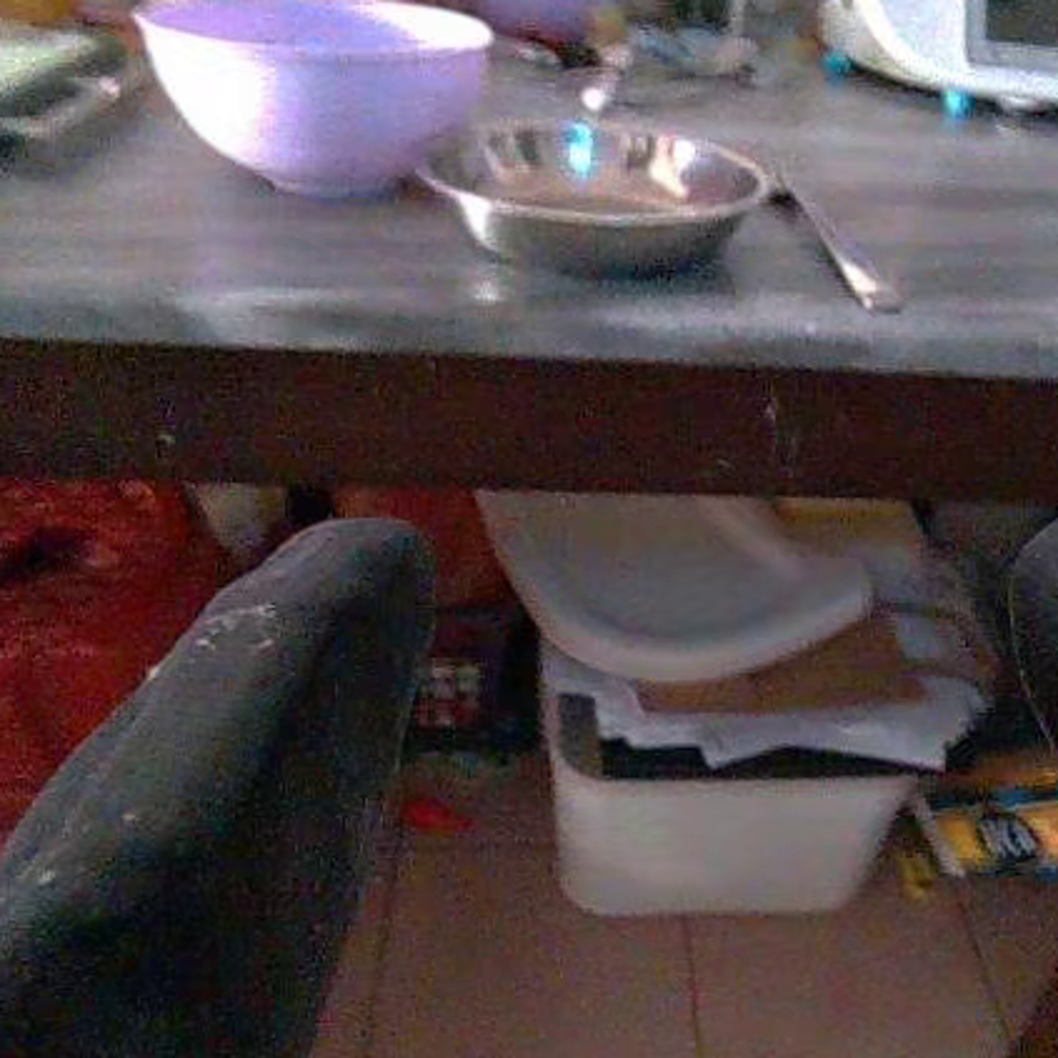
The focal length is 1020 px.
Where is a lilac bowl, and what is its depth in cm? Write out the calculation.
Pixel: (323, 93)
Edges: (168, 96), (478, 96)
Size in pixels = 478 - 168 = 310 px
True size ~ 12.1 cm
Distance = focal length * true size / size in pixels = 1020 * 12.1 / 310 = 39.8 cm
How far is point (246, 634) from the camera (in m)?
0.071
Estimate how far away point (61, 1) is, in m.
0.638
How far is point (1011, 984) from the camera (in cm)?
92.8
